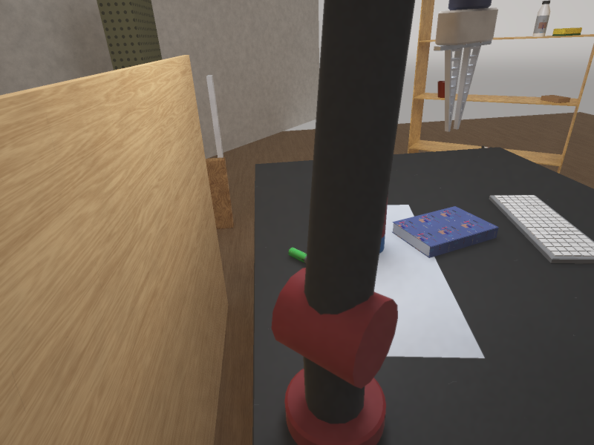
dist the spot at pixel 322,142 to the book at 444,231 - 65.2cm
the spot at pixel 315,441 depth (from camera) - 44.2cm
the keyboard at 546,229 observed depth - 91.0cm
closest between the spot at pixel 511,195 and the book at 444,231 - The book at 444,231
closest between the spot at pixel 288,221 and the spot at pixel 39,173 - The spot at pixel 39,173
distance between the keyboard at 546,229 and the spot at pixel 288,221 - 65.2cm
